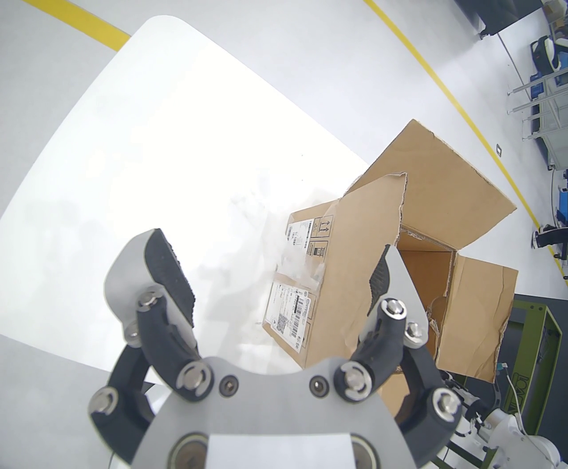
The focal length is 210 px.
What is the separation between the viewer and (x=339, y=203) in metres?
0.29

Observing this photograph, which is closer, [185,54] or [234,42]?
[185,54]

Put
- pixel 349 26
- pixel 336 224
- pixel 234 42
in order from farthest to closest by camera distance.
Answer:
pixel 349 26
pixel 234 42
pixel 336 224

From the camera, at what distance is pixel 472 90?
1.94 m

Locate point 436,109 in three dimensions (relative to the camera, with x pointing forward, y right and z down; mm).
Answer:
(1665, 1325, -1044)

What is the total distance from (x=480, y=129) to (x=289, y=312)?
2.88 m

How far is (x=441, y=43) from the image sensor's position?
174.8 centimetres

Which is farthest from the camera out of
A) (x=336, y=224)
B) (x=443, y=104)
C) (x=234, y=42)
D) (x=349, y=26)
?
(x=443, y=104)

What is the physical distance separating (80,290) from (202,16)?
131.7 centimetres

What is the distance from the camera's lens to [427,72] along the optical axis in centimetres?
163.7

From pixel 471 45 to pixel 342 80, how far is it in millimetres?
2155

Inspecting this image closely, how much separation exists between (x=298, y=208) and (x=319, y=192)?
0.07 metres

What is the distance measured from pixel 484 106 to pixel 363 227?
3.09 metres

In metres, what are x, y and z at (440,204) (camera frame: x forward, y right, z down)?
(0.324, 0.257, -0.049)

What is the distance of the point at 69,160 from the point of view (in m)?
0.30

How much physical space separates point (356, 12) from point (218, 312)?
203.9cm

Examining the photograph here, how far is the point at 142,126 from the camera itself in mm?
341

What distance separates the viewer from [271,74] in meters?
1.09

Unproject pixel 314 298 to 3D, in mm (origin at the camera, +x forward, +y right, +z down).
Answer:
(280, 50, 82)

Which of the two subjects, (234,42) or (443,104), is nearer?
(234,42)

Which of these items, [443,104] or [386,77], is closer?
[386,77]

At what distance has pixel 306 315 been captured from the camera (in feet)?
0.94

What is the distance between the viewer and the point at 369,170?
0.871ft
